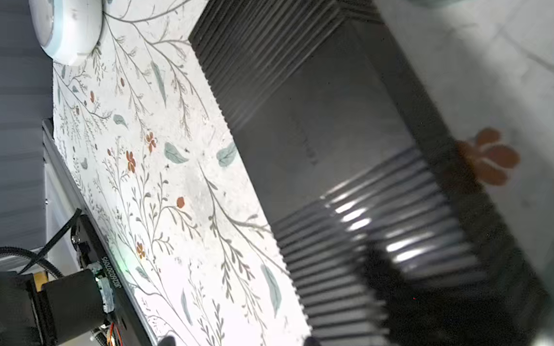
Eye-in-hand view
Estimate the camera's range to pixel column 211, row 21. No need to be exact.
Pixel column 211, row 21 sits about 5 inches away.
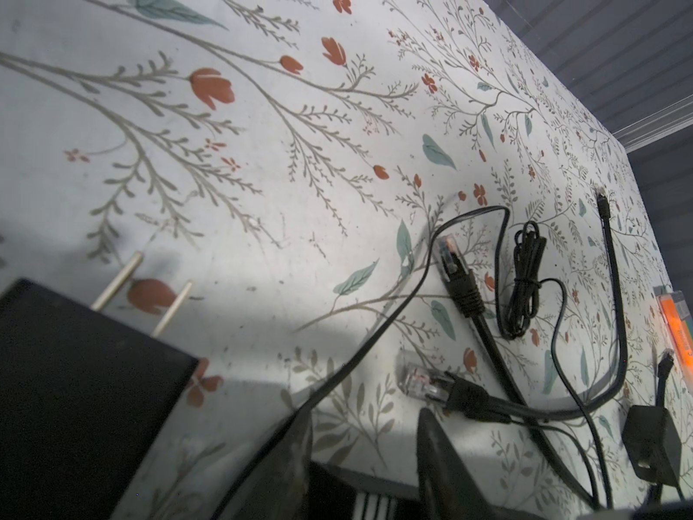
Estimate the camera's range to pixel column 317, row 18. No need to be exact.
Pixel column 317, row 18 sits about 6 inches away.
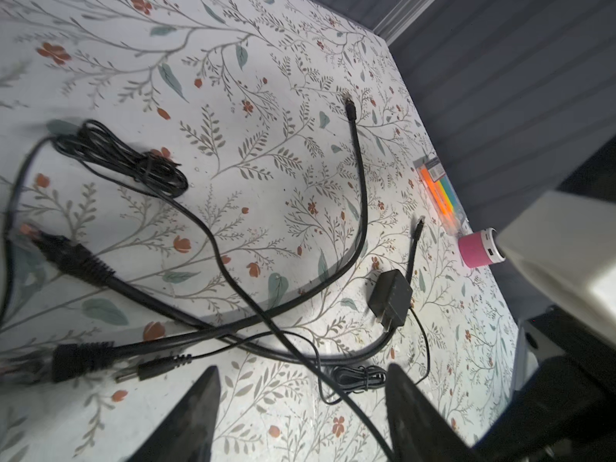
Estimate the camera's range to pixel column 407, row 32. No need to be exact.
Pixel column 407, row 32 sits about 25 inches away.
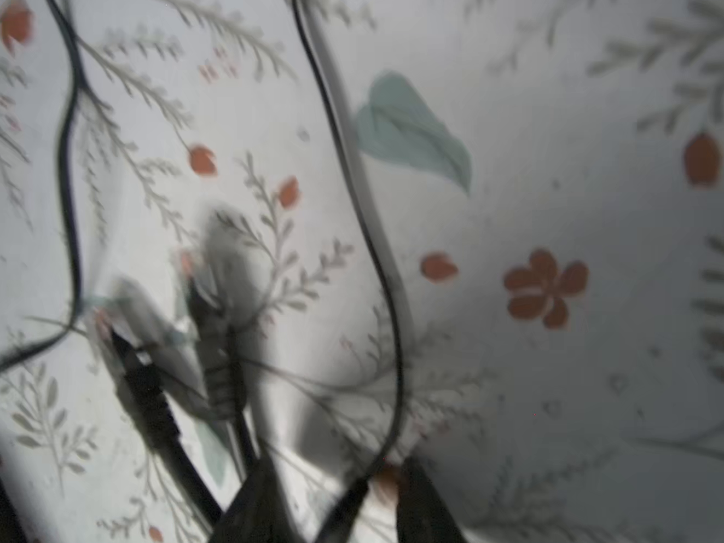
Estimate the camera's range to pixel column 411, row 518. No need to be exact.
Pixel column 411, row 518 sits about 3 inches away.
